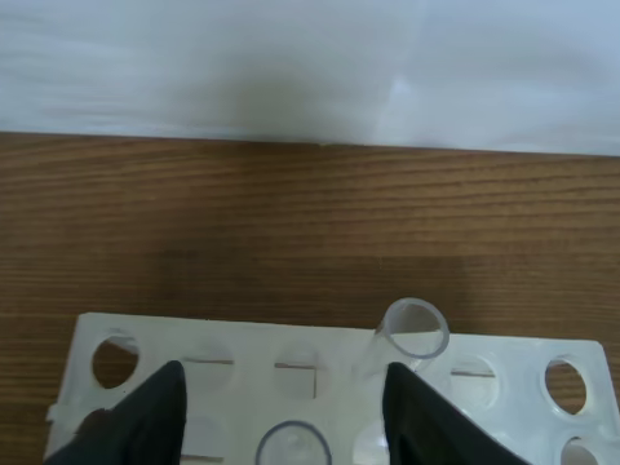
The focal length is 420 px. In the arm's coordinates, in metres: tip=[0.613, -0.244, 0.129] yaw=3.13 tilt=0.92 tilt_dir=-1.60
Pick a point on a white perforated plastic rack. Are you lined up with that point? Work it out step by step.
White perforated plastic rack: at (98, 389)
Going straight down, the gripper lands at: (280, 401)
Offset right in the picture ≈ -0.058 m
Offset up in the picture ≈ 0.001 m
Picture right, in the arm's axes = (cos(yaw), sin(yaw)) = (cos(3.13), sin(3.13)) = (-1.000, 0.012)
Picture up, in the arm's axes = (-sin(yaw), cos(yaw)) = (-0.012, -1.000)
Move = offset right · picture right + offset up · picture up = -0.058 · (-1.000, 0.012) + 0.001 · (-0.012, -1.000) = (0.058, -0.002) m
New position = tip + move = (0.613, -0.244) + (0.058, -0.002) = (0.671, -0.246) m
Distance to move = √(0.058² + (-0.002)²) = 0.058 m
Lined up (within 0.02 m)? 0.058 ≥ 0.02, so no
